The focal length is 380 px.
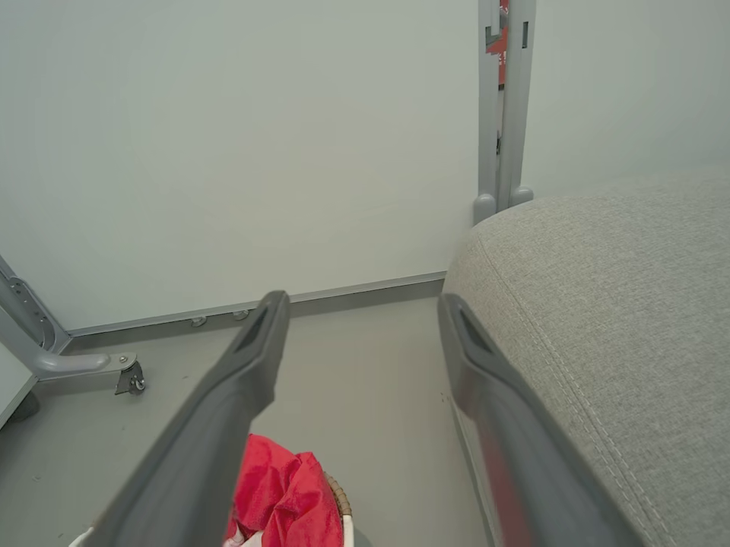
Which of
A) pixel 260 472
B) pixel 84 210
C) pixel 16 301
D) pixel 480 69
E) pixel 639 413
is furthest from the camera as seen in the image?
pixel 16 301

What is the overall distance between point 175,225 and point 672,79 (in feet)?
2.951

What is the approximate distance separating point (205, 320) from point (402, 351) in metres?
0.499

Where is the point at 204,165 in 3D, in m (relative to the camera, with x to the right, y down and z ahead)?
(-0.281, -0.188, 0.635)

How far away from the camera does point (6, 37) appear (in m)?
0.499

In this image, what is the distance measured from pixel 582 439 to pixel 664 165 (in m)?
0.690

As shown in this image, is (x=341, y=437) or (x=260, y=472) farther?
(x=341, y=437)

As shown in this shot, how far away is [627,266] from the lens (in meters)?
0.295

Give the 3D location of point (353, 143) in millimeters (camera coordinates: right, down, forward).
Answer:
(-20, -222, 632)

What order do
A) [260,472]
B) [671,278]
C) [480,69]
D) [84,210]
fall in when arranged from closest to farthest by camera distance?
[671,278]
[260,472]
[480,69]
[84,210]

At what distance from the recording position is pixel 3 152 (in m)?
0.593

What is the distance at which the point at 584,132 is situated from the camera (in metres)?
0.648

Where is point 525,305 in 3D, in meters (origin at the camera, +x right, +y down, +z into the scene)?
(0.133, 0.027, 0.313)

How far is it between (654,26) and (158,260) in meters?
0.947

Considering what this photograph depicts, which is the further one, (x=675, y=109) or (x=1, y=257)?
(x=1, y=257)

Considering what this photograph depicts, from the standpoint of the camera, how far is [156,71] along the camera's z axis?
54.8cm

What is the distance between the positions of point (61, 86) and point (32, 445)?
0.667 m

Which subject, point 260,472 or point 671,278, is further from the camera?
point 260,472

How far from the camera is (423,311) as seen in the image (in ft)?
2.637

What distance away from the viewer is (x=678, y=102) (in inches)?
24.65

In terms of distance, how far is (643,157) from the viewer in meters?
0.677

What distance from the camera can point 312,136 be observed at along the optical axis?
62.2 centimetres

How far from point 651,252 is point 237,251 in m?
0.648
